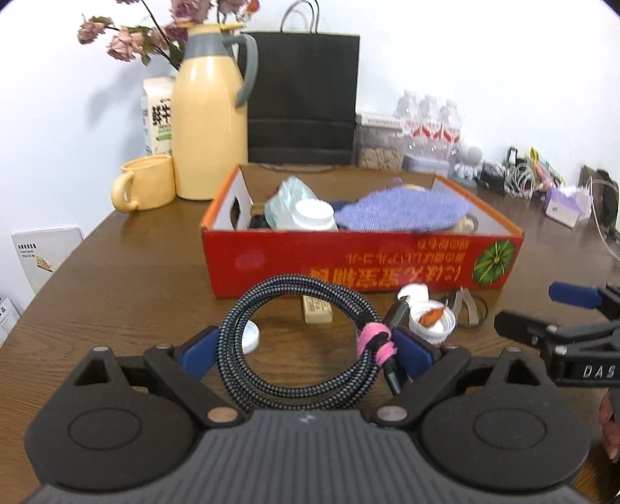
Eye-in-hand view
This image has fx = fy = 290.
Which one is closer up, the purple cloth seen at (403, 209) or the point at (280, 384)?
I'd say the point at (280, 384).
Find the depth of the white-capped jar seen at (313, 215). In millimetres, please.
Its depth is about 269mm.
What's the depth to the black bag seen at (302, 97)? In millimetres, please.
Looks like 535mm.
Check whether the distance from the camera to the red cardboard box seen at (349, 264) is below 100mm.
No.
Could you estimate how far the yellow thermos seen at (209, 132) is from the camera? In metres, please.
0.418m from the camera.
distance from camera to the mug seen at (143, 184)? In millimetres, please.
Estimated at 416mm.
